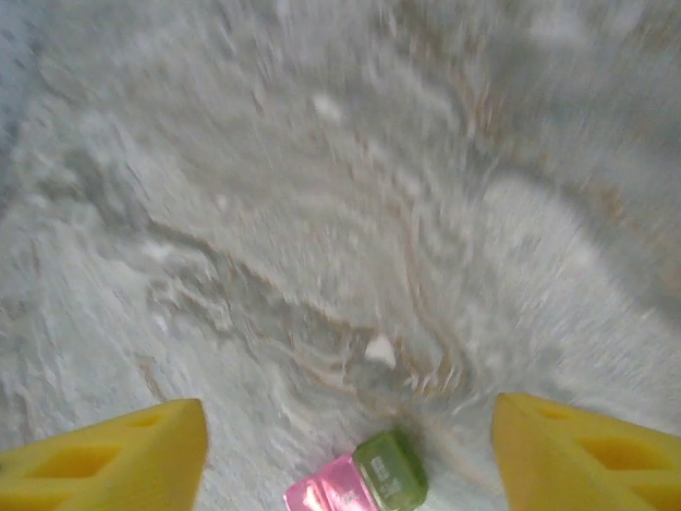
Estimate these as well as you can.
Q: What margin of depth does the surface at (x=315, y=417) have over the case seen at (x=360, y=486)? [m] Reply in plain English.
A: The extra depth of the surface at (x=315, y=417) over the case seen at (x=360, y=486) is 0.043 m.
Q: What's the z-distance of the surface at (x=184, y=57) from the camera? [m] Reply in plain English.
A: Seen from the camera, the surface at (x=184, y=57) lies at a depth of 0.400 m.
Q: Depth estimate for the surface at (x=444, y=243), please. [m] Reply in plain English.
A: As far as I can tell, the surface at (x=444, y=243) is 0.262 m from the camera.
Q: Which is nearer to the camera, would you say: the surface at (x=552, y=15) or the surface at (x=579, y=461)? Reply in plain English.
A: Between the surface at (x=552, y=15) and the surface at (x=579, y=461), the lens is nearest to the surface at (x=579, y=461).
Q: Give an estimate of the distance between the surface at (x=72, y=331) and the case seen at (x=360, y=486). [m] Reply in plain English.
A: In the real scene, the surface at (x=72, y=331) and the case seen at (x=360, y=486) are separated by 0.331 m, point to point.
